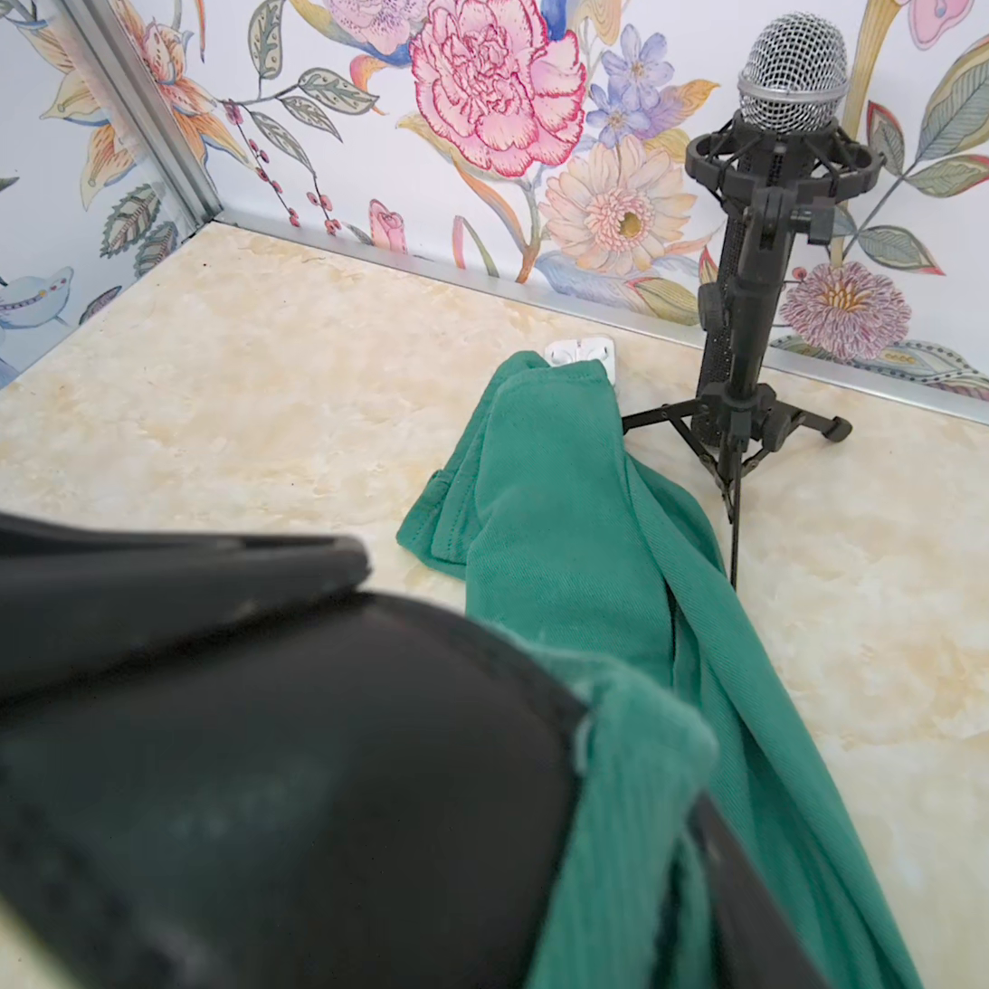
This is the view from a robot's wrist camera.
I want to know the distance between the gripper fingertips and the microphone stand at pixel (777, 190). (Unit: cm) 24.4
